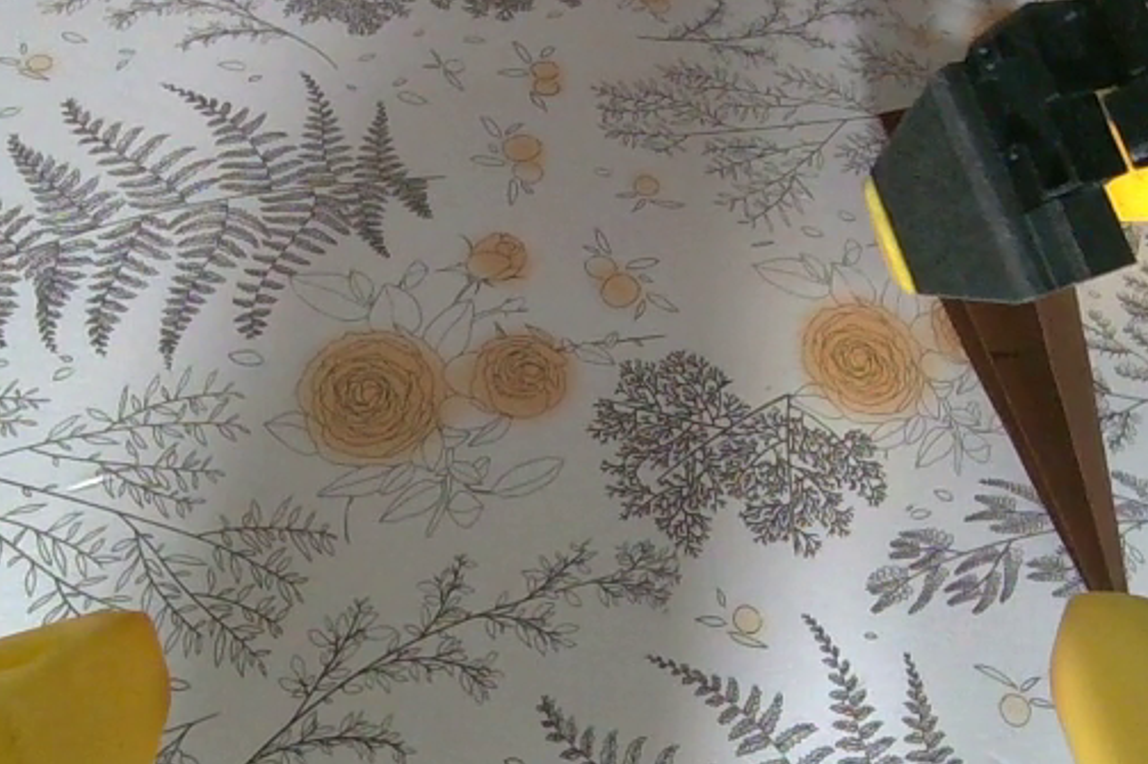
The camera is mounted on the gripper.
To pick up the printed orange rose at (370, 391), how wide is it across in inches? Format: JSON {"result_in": 1.5}
